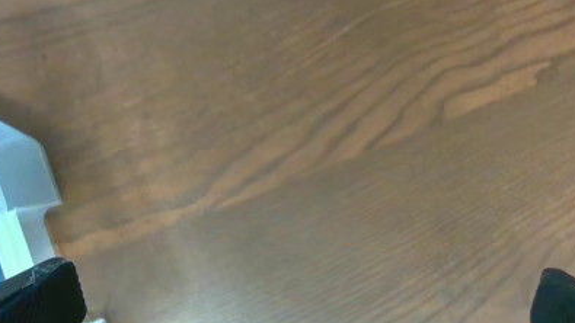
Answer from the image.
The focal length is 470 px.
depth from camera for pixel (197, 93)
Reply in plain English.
Its depth is about 429 millimeters.

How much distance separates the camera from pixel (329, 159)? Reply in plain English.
427 millimeters from the camera.

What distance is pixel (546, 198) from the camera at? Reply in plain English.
Its depth is about 429 millimeters.

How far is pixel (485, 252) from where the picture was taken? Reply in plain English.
Approximately 423 millimeters.

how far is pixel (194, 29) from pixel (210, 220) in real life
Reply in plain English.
Straight line: 176 millimeters.

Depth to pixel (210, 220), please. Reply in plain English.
419 millimeters from the camera.

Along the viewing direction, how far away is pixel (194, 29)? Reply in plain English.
Close to 435 millimeters.

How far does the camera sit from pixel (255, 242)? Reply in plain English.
Around 418 millimeters.

